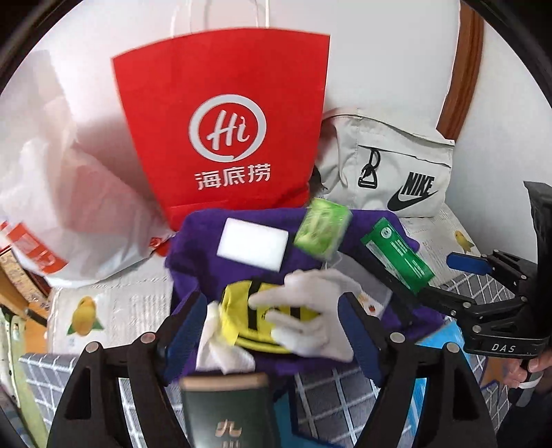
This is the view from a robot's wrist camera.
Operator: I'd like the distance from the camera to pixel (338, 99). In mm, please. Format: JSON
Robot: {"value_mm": 326}
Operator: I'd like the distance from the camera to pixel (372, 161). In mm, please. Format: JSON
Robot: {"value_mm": 288}
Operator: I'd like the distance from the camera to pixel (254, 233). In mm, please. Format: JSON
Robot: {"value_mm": 259}
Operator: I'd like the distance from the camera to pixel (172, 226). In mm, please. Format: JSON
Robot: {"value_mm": 309}
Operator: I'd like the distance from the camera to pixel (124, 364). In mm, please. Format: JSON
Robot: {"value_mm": 55}
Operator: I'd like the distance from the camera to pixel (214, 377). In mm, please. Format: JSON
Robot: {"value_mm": 146}
